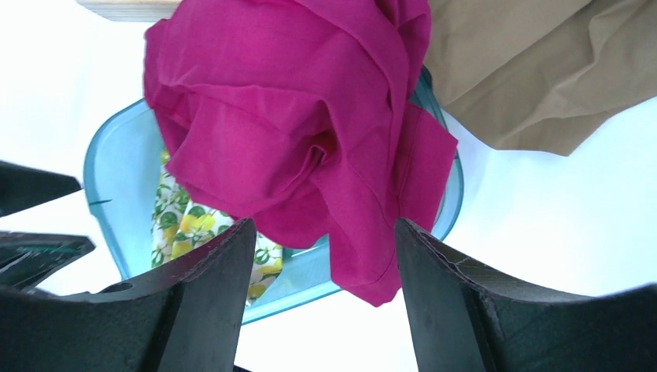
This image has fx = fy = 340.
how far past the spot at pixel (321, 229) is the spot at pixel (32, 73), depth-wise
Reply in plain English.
Relative to the camera, the spot at pixel (32, 73) is deeper than the spot at pixel (321, 229) by 9.4 centimetres.
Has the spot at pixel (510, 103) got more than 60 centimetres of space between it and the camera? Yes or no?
No.
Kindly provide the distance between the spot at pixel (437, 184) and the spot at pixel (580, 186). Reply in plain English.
The real-world distance between the spot at pixel (437, 184) and the spot at pixel (580, 186) is approximately 19.0 centimetres.
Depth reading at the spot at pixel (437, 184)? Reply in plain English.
The estimated depth of the spot at pixel (437, 184) from the camera is 28.7 centimetres.
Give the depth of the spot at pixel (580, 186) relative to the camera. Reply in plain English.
Seen from the camera, the spot at pixel (580, 186) lies at a depth of 35.5 centimetres.
